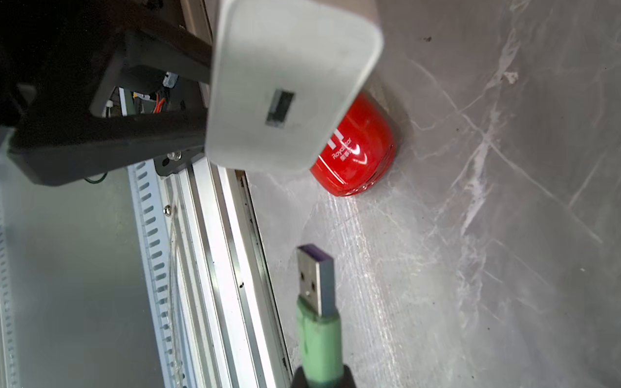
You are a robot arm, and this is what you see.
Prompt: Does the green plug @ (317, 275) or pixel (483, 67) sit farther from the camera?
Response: pixel (483, 67)

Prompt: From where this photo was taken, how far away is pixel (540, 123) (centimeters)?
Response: about 17.0 cm

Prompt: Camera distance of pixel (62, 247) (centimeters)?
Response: about 43.4 cm

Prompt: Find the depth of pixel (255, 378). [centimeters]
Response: about 26.7 cm

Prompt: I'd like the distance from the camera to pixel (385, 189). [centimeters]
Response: about 21.4 cm

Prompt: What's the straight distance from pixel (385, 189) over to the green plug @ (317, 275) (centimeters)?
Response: about 14.8 cm

